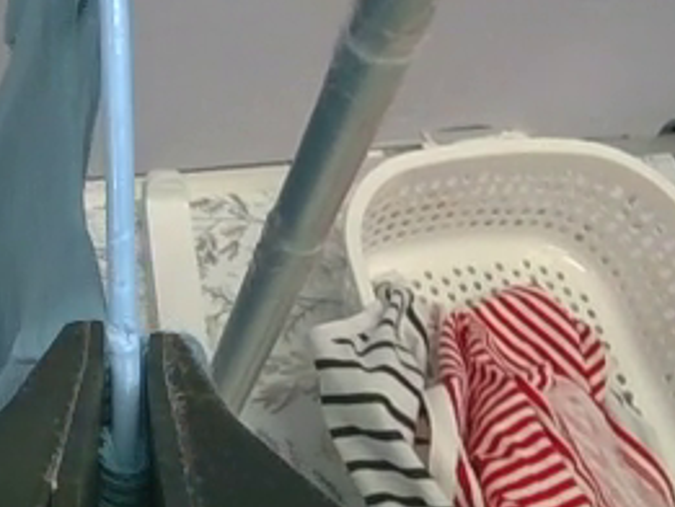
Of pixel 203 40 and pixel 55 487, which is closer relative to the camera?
pixel 55 487

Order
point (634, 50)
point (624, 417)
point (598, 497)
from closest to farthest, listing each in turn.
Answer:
point (598, 497)
point (624, 417)
point (634, 50)

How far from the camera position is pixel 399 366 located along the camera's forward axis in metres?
0.526

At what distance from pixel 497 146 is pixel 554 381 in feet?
0.486

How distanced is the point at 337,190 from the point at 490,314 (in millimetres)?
334

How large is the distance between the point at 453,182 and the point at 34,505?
60.2 cm

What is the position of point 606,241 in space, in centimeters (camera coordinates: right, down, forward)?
(17.7, -0.8, 73.0)

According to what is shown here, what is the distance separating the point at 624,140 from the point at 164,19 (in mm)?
431

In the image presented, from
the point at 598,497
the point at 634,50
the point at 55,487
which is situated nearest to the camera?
the point at 55,487

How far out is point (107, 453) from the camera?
11.6 cm

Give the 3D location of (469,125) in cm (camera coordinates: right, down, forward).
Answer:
(9.5, -9.6, 78.7)

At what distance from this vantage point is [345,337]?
1.760 feet

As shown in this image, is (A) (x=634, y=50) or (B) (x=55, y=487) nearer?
(B) (x=55, y=487)

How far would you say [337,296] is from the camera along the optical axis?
0.676m

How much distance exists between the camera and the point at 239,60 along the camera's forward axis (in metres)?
0.629

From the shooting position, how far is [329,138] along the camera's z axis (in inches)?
12.70

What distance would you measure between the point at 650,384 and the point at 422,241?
170 millimetres

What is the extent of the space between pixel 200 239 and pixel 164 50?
0.133m

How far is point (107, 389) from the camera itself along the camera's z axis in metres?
0.124

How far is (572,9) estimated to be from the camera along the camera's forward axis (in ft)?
2.271

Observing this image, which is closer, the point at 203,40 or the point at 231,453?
the point at 231,453

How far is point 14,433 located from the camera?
9.6 centimetres

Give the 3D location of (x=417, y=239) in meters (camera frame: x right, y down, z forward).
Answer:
(0.051, -0.010, 0.699)
